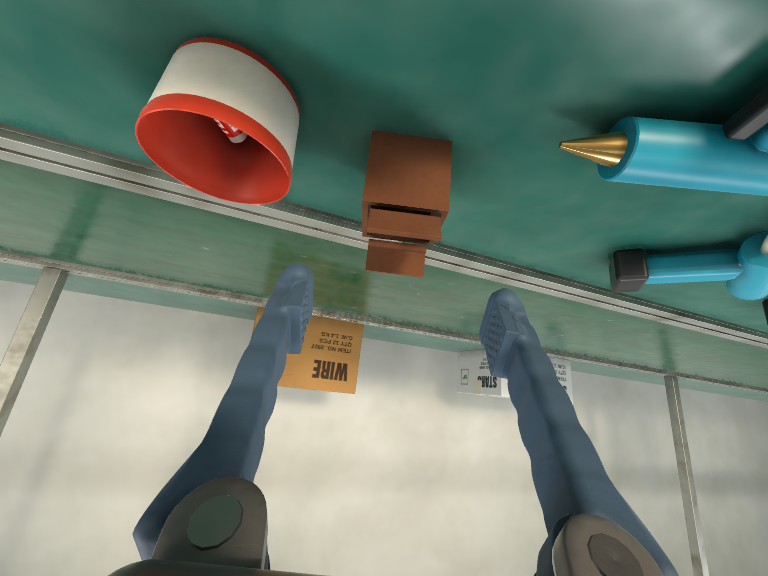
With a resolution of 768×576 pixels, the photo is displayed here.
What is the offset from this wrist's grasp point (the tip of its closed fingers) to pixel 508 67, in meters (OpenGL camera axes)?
(0.062, 0.134, -0.007)

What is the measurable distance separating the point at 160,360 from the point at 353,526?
92.8 centimetres

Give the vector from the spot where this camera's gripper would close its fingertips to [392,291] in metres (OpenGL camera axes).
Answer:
(0.008, 0.002, -0.444)

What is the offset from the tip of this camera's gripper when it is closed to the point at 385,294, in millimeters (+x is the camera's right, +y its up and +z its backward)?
(-5, -4, -468)

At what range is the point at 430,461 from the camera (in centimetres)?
137.8

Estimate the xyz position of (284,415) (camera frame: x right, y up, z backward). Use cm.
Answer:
(-37.6, -48.2, -122.6)

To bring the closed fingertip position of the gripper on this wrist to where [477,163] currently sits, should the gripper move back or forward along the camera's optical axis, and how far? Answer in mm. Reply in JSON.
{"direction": "forward", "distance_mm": 84}

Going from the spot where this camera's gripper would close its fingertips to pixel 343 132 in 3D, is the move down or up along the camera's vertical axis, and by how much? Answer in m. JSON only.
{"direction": "up", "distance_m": 0.126}

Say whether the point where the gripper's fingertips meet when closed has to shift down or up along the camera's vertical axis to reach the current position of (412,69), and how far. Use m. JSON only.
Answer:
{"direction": "up", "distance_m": 0.137}

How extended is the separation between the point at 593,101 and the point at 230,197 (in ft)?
0.831

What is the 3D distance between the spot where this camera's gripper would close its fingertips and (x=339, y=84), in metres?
0.145

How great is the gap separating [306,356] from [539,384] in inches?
32.66

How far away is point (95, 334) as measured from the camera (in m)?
1.086

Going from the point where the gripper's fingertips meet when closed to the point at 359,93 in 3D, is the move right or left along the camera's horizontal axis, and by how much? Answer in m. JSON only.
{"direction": "left", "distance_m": 0.024}

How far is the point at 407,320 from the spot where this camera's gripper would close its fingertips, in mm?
686

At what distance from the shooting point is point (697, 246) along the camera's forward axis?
347 mm

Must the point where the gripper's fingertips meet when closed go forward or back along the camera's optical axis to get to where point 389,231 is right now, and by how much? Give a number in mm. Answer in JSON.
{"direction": "forward", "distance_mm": 27}

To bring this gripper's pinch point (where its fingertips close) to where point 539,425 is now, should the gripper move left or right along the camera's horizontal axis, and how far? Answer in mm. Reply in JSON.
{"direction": "right", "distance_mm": 42}

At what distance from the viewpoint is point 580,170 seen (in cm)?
25.6

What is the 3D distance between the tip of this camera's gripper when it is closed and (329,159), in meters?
0.163
